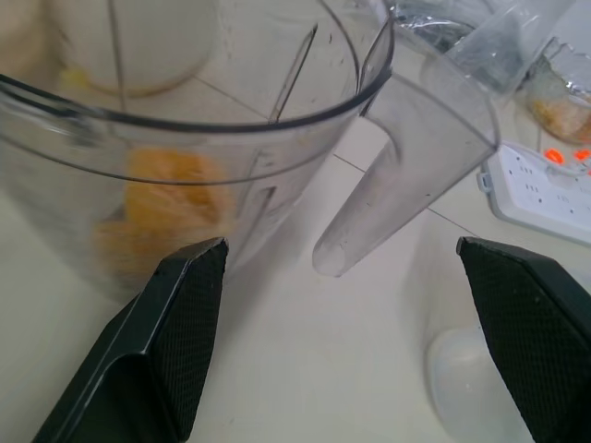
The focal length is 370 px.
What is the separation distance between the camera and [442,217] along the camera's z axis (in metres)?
0.343

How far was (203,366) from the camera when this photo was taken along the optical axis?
7.8cm

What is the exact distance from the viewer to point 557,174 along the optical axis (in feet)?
1.421

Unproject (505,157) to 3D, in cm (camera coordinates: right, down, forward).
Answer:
(23.8, -7.1, 40.2)

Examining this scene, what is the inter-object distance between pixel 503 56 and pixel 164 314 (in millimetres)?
573

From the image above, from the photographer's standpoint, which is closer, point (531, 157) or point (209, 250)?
point (209, 250)

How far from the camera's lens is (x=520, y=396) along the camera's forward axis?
7.3 centimetres

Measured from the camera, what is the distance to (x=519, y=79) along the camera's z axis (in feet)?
1.597

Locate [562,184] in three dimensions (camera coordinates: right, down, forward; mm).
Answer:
(322, -44, 428)

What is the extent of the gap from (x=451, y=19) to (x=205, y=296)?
479 millimetres

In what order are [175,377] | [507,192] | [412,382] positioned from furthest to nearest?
[507,192] > [412,382] > [175,377]

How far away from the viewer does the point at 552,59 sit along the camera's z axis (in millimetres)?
521

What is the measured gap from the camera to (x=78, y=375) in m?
0.054

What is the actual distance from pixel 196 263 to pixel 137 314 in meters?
0.017

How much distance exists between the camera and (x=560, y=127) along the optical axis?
0.502 metres

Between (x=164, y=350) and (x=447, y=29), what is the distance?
0.501 m

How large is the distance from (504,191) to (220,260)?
14.59 inches

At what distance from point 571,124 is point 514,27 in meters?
0.161

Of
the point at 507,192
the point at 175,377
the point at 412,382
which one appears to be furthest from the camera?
the point at 507,192

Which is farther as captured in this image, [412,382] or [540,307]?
[412,382]

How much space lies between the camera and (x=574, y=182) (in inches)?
17.42

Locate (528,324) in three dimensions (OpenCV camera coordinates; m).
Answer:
(0.046, 0.020, 0.070)

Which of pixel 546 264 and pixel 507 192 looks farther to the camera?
pixel 507 192
